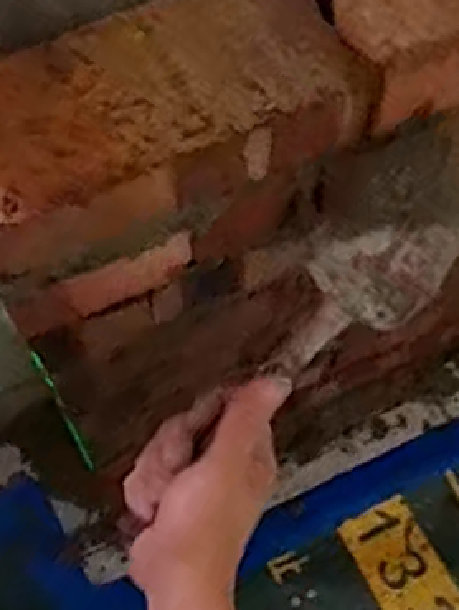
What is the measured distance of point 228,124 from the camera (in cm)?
48.1

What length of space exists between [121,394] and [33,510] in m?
0.272

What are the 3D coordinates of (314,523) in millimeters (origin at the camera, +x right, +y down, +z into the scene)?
(77, 198, 843)

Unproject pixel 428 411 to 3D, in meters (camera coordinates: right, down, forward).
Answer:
(0.190, 0.103, 0.902)

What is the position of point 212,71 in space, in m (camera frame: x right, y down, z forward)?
(-0.009, -0.120, 0.497)

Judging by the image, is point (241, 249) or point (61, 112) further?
point (241, 249)

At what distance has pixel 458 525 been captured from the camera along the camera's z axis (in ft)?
2.774

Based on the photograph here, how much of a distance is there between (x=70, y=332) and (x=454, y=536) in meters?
0.455

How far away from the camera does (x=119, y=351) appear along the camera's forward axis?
60.8 cm

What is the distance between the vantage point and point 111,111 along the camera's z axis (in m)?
0.484

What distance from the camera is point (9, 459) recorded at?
0.892m

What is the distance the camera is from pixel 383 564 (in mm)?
827

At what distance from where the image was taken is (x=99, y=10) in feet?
1.663

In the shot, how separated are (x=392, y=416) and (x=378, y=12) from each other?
1.548 ft

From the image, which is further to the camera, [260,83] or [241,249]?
[241,249]

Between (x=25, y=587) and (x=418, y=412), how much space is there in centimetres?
40.1

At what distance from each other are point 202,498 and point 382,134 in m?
0.224

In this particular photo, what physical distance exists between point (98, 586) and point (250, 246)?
0.404 meters

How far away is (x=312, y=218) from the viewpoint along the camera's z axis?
1.916ft

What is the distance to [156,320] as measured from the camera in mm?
600
